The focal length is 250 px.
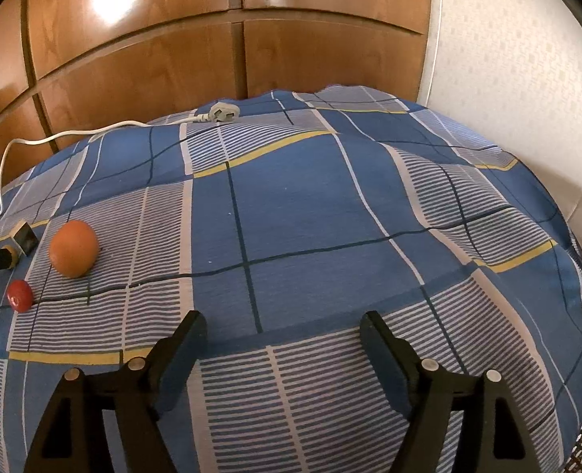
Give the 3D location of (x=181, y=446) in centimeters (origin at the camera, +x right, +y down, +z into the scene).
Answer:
(-4.6, 9.0, 6.9)

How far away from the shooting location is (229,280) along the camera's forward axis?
13.3 centimetres

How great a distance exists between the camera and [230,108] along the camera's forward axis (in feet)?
0.886

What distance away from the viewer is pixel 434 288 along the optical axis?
129 millimetres

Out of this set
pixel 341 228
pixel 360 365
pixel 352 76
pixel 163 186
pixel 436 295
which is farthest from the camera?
pixel 352 76

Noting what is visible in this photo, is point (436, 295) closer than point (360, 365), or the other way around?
point (360, 365)

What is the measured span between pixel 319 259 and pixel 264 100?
317mm

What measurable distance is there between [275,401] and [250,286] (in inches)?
2.49

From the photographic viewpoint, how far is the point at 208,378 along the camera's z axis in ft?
0.310

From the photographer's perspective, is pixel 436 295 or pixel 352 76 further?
pixel 352 76

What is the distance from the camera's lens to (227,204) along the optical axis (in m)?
0.179

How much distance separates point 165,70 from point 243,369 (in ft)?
1.394

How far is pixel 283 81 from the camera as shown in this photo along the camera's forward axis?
37.3cm

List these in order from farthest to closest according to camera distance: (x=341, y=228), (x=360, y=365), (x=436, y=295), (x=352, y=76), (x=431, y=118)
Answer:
1. (x=352, y=76)
2. (x=431, y=118)
3. (x=341, y=228)
4. (x=436, y=295)
5. (x=360, y=365)

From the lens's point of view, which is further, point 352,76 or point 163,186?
point 352,76

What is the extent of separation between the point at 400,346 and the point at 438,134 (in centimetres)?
34.8

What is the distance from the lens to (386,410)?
0.276 ft

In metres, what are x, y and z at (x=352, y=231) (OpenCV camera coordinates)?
(0.041, -0.004, 0.163)

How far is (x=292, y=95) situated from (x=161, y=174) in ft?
0.919

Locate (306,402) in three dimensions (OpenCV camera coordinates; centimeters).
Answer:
(0.7, 7.1, 8.9)

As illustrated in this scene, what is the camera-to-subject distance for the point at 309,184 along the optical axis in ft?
0.626

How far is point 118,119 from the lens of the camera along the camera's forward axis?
31.5 centimetres

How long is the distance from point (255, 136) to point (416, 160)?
0.463ft
